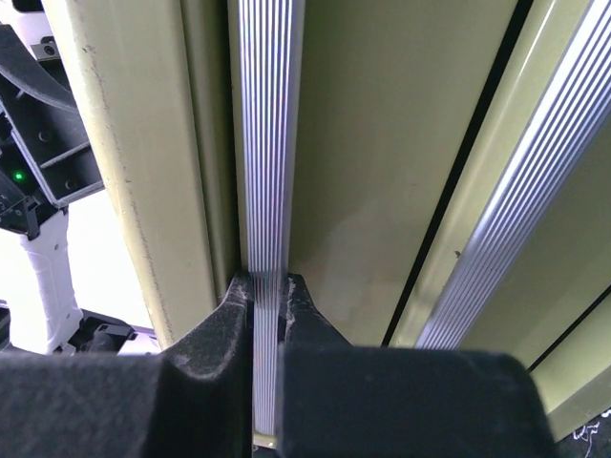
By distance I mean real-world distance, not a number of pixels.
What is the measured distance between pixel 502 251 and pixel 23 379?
116 mm

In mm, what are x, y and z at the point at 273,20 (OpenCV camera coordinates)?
(-7, -45, 89)

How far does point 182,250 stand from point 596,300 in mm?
138

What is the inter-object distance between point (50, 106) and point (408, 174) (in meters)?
0.206

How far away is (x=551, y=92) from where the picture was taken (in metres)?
0.091

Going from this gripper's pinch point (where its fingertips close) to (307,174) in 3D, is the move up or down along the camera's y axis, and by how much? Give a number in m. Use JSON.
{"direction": "up", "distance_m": 0.035}

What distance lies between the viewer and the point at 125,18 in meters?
0.087

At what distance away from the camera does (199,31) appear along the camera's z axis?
9.0 centimetres

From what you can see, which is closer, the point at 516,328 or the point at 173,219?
the point at 173,219

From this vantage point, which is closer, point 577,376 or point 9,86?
point 577,376

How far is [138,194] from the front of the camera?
11.5cm

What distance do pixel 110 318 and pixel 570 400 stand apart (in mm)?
522

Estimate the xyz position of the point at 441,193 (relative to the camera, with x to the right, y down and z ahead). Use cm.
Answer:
(4.0, -1.1, 12.3)

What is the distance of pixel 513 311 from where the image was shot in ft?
0.484

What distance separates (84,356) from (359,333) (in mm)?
146

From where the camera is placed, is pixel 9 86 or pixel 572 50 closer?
pixel 572 50

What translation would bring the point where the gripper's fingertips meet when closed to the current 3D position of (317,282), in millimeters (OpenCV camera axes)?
(16, 1, 4)

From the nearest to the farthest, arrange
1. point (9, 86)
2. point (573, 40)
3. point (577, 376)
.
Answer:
1. point (573, 40)
2. point (577, 376)
3. point (9, 86)

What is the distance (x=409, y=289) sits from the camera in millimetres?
151

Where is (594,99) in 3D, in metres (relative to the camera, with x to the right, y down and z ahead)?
(0.062, -0.028, 0.090)

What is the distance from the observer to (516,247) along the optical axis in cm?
11.5

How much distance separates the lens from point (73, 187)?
234mm

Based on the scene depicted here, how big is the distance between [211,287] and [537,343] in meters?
0.123

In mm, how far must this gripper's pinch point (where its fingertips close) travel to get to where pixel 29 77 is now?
181

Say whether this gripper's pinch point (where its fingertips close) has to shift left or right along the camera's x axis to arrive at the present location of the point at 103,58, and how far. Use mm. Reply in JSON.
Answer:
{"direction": "left", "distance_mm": 34}

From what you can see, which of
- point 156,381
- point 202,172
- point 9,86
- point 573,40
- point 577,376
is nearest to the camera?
point 156,381

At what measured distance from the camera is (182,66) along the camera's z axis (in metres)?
0.092
